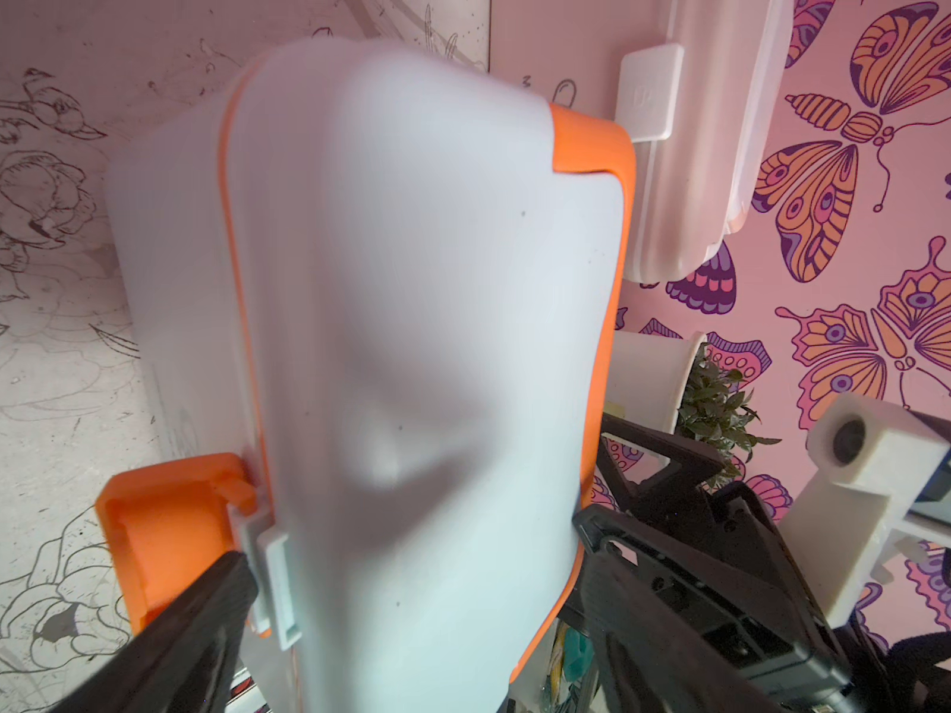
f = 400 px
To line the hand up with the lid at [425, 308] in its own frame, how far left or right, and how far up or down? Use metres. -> Right 0.001 metres, then up 0.060 metres.
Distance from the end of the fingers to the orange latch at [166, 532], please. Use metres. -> 0.059 metres.
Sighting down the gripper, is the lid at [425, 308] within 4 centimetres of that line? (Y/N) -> N.
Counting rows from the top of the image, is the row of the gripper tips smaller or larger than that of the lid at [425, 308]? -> Larger.
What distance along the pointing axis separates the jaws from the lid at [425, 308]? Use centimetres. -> 1.0 centimetres.
